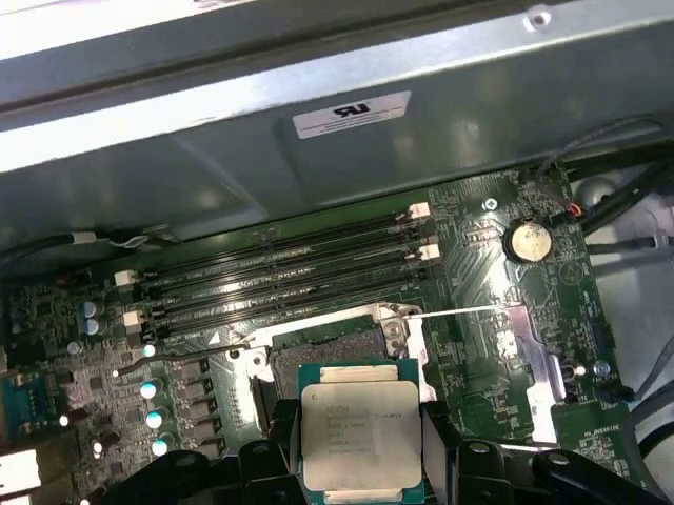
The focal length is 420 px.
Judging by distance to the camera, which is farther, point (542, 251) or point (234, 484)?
point (542, 251)

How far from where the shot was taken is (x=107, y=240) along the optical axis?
19.0cm

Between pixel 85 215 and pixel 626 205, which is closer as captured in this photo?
pixel 85 215

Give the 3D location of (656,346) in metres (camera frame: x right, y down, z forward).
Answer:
(0.175, 0.049, 0.224)

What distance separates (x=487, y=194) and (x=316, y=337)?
116 mm

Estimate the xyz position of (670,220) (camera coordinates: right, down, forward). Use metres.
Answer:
(0.189, -0.021, 0.232)

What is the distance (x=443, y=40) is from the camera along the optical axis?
7.0 centimetres

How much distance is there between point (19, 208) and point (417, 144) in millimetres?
131

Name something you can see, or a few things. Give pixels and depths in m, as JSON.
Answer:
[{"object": "case wall", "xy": [317, 158], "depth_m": 0.140}, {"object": "cpu", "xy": [360, 431], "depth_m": 0.150}, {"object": "thin locking lever", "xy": [463, 310], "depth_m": 0.217}]

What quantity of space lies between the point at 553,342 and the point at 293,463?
150 mm

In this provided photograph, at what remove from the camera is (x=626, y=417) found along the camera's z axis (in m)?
0.210

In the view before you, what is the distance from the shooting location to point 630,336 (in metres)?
0.225

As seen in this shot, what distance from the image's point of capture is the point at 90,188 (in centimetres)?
12.5

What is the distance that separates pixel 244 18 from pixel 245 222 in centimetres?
14.8

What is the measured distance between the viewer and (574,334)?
0.698 feet

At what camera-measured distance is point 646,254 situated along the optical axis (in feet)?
0.749

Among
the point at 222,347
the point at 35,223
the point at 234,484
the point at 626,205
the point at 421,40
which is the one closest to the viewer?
the point at 421,40

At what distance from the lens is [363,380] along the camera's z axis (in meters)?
0.154
